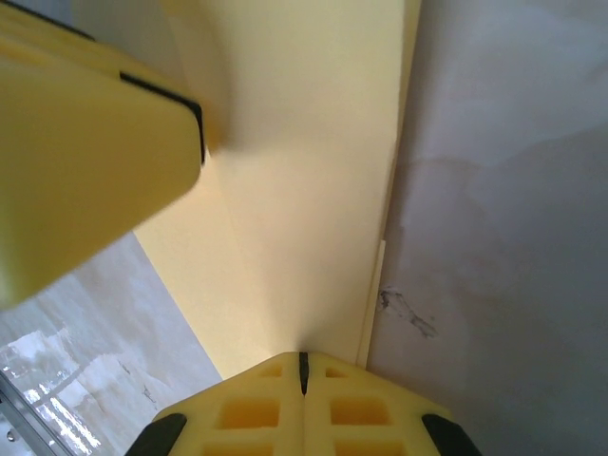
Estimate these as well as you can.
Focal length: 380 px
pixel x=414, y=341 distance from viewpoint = 0.07 m.
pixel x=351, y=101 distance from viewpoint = 0.07 m.
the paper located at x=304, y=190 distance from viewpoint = 0.08 m.
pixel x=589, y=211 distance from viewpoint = 0.05 m.
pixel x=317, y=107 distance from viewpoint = 0.07 m.
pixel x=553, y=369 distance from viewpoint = 0.06 m.
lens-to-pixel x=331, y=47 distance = 0.06 m.
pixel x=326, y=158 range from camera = 0.07 m.
